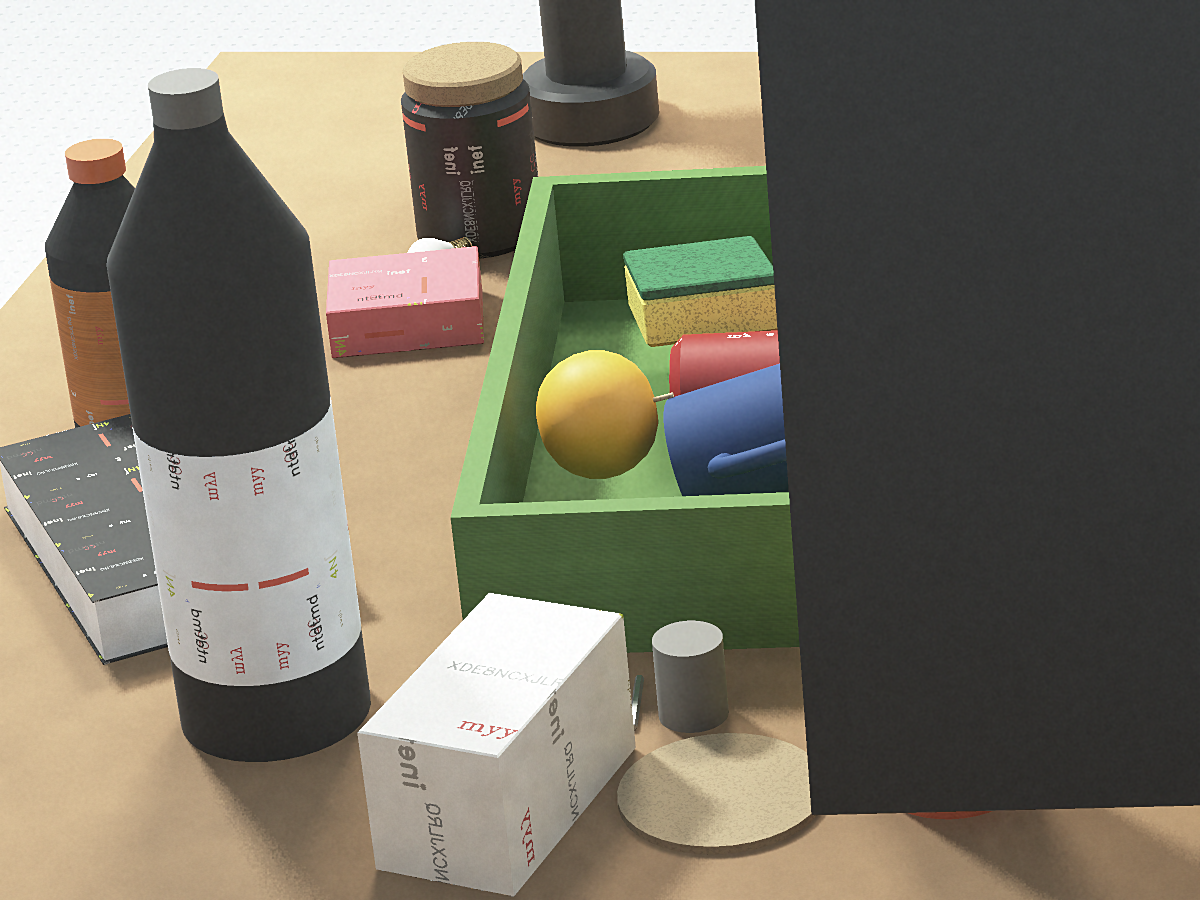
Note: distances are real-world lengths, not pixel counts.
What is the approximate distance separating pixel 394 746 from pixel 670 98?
34.85 inches

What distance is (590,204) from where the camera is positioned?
2.000 meters

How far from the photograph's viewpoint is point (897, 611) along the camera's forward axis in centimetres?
134.5

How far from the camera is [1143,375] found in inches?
50.84

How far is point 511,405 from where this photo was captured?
1.788 m

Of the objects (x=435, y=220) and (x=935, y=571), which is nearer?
(x=935, y=571)

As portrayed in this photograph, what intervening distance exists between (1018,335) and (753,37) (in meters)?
2.948

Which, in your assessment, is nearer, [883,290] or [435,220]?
[883,290]

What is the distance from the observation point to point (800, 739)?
62.93 inches

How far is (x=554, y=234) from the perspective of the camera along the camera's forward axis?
199.5 cm

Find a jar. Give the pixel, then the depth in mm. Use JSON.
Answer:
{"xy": [469, 144], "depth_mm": 2061}

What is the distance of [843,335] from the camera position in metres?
1.294

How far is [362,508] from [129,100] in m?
2.440

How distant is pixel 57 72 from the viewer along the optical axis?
14.104 ft

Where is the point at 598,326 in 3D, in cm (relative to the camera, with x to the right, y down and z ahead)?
(-0.1, -6.8, 199.6)

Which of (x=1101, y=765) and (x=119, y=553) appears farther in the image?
(x=119, y=553)

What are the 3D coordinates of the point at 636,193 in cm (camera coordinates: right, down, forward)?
(2.0, -14.2, 199.4)

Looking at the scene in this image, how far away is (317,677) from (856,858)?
0.264 metres
